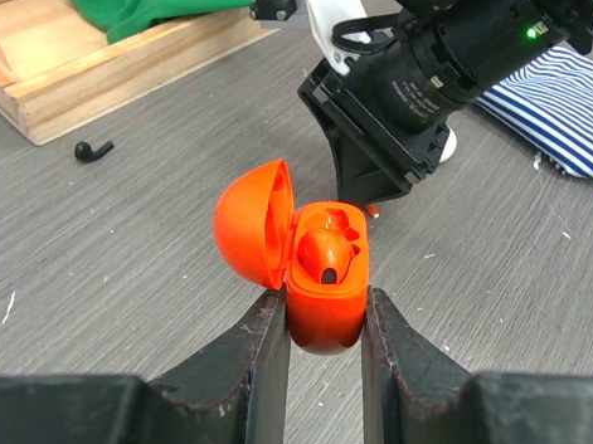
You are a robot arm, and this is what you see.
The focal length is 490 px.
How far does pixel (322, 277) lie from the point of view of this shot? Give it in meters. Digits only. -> 0.116
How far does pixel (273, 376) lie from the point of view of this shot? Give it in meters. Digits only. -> 0.100
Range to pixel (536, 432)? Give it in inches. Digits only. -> 1.2
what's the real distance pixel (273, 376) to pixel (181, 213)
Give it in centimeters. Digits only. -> 30.5
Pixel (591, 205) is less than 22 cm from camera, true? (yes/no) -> No
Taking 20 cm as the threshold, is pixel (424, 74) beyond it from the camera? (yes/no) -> Yes
